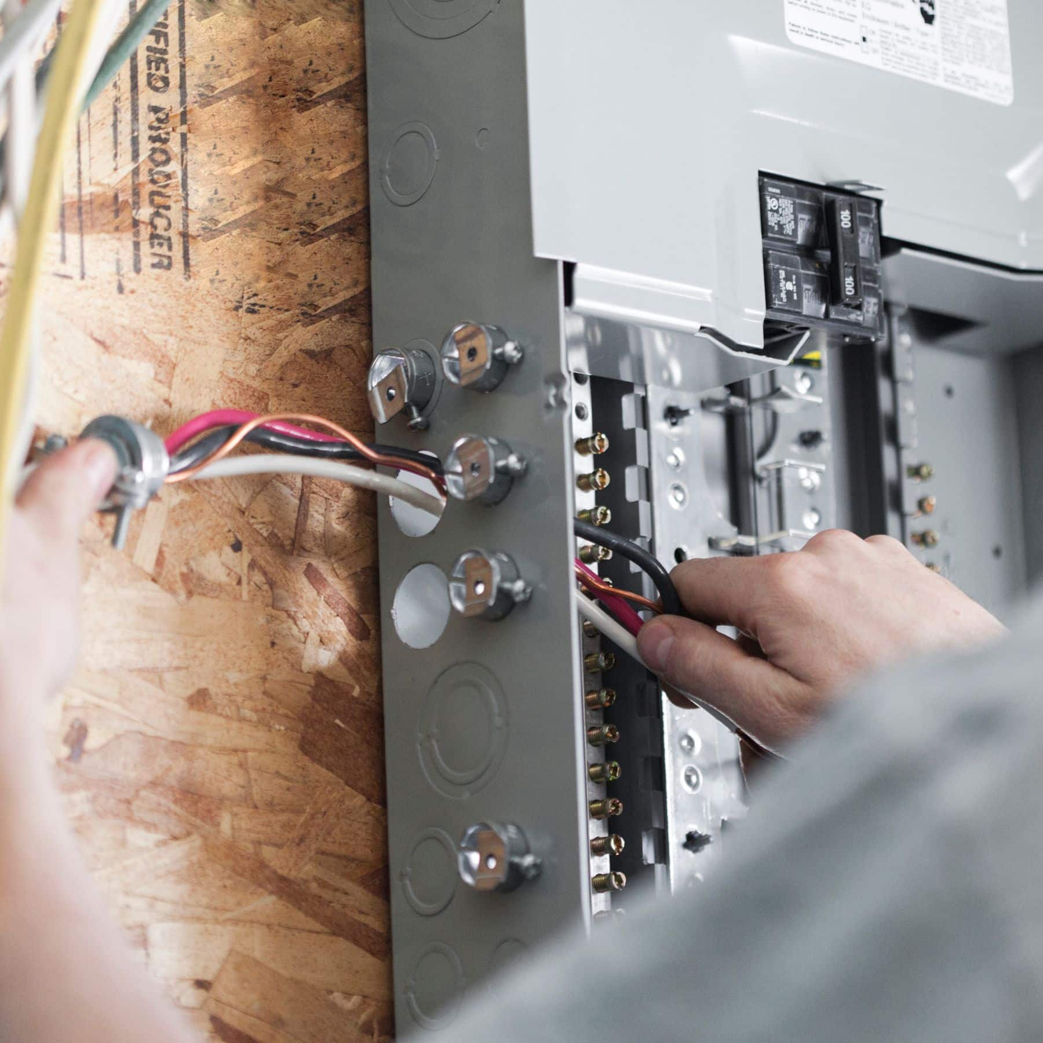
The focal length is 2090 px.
Tip to tip, the cable clamp connector at (131, 470) measures about 36 millimetres.
Edge to edge, the cable clamp connector at (131, 470) spans 25 millimetres.
The distance between the camera and the cable clamp connector at (131, 470) comes out to 573 millimetres.
